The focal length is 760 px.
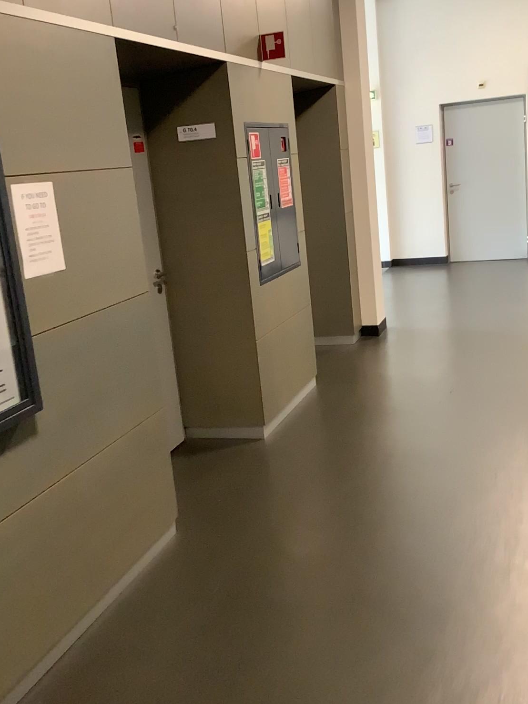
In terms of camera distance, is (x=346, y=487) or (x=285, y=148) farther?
(x=285, y=148)

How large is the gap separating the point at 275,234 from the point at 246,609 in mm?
2534

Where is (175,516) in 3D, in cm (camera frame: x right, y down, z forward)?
(-40, 74, 348)

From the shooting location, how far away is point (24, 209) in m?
2.40

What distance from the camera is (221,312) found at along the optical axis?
4.24m

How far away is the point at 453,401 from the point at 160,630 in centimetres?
255

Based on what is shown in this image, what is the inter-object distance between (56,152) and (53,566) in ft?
4.55

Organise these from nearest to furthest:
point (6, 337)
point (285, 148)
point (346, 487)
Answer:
point (6, 337)
point (346, 487)
point (285, 148)

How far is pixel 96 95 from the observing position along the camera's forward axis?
2.78 m

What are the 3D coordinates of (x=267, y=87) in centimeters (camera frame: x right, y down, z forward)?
(2, -159, 450)

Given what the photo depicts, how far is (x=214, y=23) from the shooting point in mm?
3744

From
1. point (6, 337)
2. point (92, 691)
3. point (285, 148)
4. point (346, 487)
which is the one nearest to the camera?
point (6, 337)

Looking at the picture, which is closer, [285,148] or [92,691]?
[92,691]

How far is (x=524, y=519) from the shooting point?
3164 millimetres

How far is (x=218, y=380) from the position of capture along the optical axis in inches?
172

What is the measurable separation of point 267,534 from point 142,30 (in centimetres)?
217

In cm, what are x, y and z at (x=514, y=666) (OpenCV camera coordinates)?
(76, 95, 233)

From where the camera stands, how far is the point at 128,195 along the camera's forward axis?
303 cm

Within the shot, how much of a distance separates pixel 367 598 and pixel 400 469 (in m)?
1.12

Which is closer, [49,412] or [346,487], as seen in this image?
[49,412]

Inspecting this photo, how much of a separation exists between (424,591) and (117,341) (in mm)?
1470

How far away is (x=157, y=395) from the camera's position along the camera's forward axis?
328 centimetres

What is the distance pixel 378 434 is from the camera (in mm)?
4275
